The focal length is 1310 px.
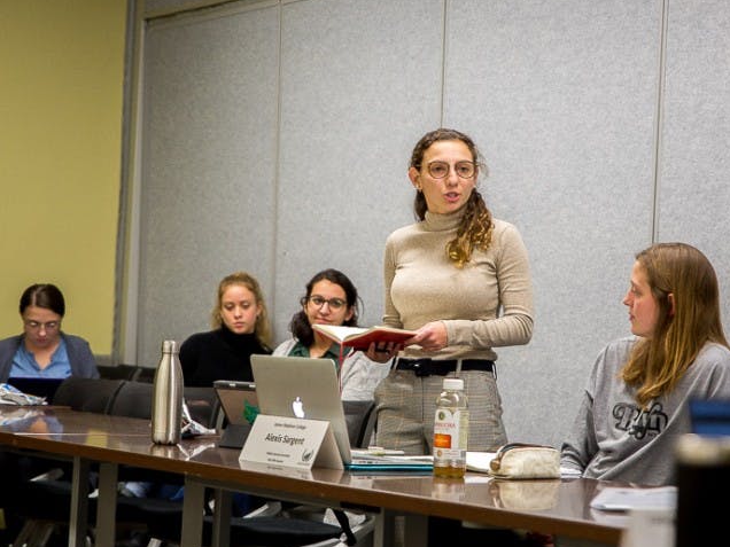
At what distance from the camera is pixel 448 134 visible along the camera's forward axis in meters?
3.77

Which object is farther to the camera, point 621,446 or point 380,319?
point 380,319

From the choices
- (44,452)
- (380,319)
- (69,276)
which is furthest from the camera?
(69,276)

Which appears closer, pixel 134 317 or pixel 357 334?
pixel 357 334

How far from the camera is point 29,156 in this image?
780cm

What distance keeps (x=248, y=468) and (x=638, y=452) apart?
911 millimetres

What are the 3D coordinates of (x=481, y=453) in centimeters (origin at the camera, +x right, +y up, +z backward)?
(29, -44, -321)

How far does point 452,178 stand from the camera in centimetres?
371

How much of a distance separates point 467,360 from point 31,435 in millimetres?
1276

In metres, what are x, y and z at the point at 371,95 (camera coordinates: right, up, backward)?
(0.03, 0.89, -6.57)

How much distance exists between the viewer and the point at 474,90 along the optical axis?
19.7 ft

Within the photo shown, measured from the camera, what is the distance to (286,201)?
277 inches

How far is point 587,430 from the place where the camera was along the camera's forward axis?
3.25 m

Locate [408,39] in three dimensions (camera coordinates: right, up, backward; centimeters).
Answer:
(21, 114, -638)

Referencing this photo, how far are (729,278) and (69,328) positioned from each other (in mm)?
4392

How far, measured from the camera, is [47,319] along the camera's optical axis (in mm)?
6456

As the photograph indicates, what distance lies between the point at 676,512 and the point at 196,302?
264 inches

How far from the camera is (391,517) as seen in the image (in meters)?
2.96

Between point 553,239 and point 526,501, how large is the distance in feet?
10.8

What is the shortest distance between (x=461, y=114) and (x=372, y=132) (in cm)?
63

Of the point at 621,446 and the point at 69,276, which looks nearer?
the point at 621,446

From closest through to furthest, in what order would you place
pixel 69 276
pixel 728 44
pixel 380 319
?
pixel 728 44
pixel 380 319
pixel 69 276

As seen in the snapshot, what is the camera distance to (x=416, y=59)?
6328 mm
